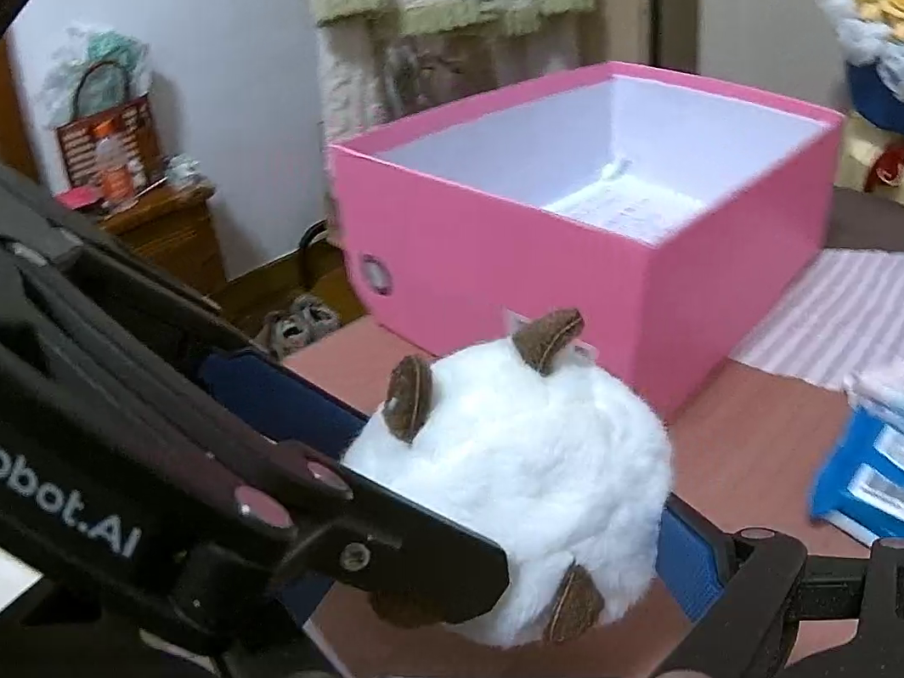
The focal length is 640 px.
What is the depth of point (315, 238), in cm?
173.2
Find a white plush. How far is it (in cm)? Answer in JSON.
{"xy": [555, 465], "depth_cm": 12.4}
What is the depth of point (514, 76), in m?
1.245
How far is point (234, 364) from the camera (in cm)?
15.8
